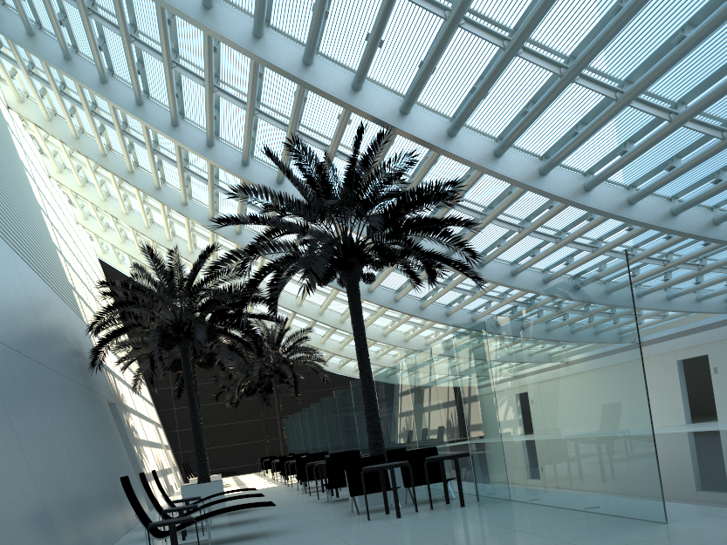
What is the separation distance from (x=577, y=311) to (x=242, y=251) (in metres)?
7.34

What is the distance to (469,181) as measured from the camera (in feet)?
53.5

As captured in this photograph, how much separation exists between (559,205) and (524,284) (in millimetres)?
5208

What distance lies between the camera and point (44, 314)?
15541 millimetres

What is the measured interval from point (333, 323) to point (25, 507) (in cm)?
2404

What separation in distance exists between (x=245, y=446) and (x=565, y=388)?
36.1 metres

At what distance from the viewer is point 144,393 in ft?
122

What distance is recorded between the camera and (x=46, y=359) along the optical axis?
13.7 meters

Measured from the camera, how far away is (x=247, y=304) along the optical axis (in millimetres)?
14844

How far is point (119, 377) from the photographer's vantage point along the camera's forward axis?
88.2ft

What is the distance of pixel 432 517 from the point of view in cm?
990

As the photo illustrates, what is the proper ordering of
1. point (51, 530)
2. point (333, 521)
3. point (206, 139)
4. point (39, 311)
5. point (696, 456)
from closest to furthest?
point (51, 530), point (333, 521), point (696, 456), point (39, 311), point (206, 139)

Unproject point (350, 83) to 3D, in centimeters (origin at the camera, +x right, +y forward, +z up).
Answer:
(-22, 1465, 334)

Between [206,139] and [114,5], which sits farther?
[206,139]

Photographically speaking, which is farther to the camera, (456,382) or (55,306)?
(55,306)

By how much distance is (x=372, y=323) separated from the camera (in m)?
30.8

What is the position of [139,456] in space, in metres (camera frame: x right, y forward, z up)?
(-6.83, 22.81, -5.56)

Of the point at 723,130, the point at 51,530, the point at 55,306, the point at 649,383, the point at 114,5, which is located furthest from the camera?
the point at 649,383

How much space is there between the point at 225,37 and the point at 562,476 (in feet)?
32.0

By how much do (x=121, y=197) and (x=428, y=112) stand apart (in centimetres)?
1811

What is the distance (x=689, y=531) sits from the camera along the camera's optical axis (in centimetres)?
625

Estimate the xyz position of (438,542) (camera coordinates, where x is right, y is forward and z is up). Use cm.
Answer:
(79, 766, -283)

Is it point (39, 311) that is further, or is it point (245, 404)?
point (245, 404)
